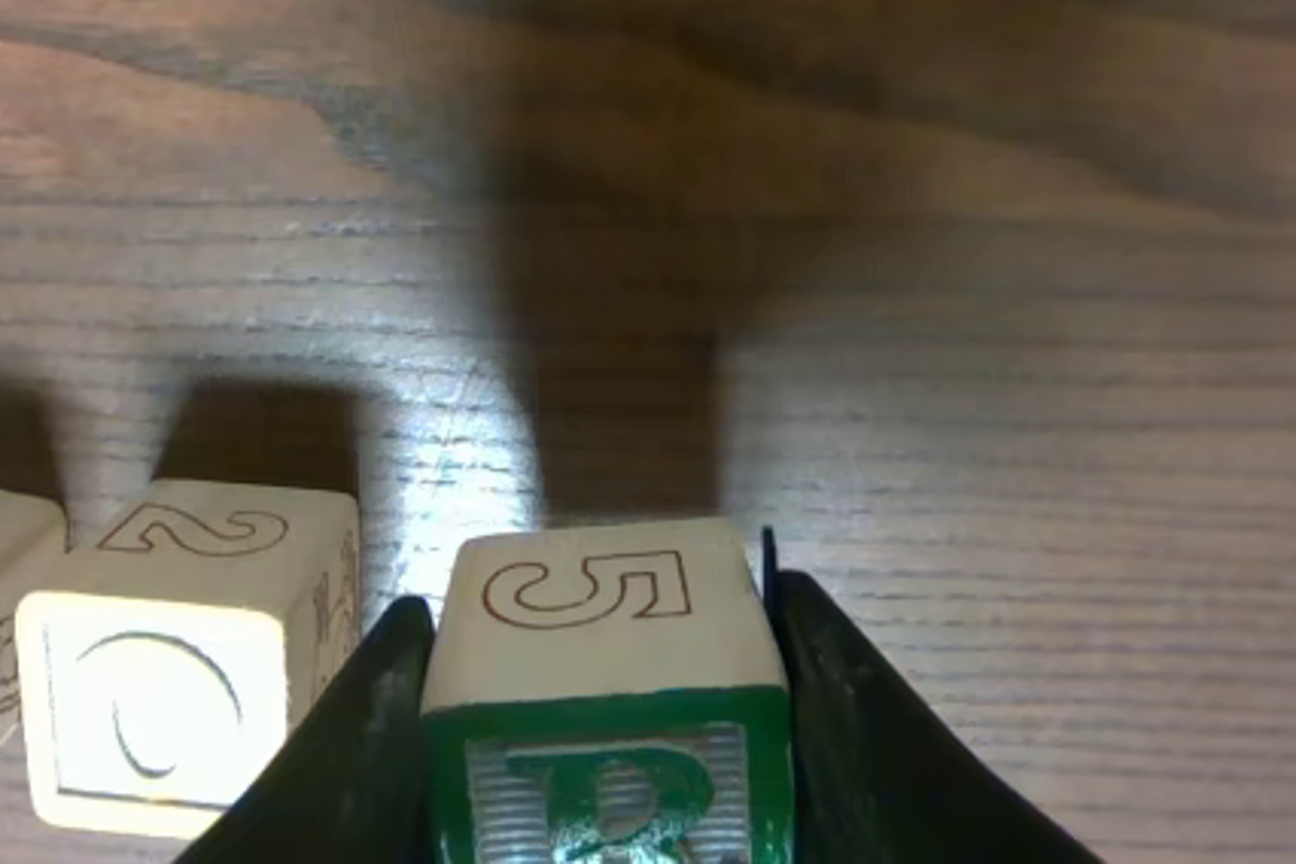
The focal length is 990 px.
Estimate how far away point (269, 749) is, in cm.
10.6
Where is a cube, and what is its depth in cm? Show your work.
Location: (603, 679)
Opposite edges: (424, 692), (786, 692)
Size in pixels = 786 - 424 = 362 px
Actual size ≈ 2.9 cm
Depth = focal length · actual size / size in pixels = 990 · 2.9 / 362 = 7.9 cm
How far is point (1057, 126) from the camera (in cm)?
11.6
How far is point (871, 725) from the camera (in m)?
0.07
